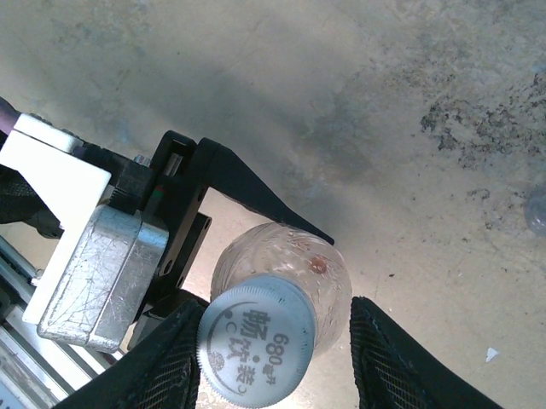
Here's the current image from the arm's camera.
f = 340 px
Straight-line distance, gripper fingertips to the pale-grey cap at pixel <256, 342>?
~13 millimetres
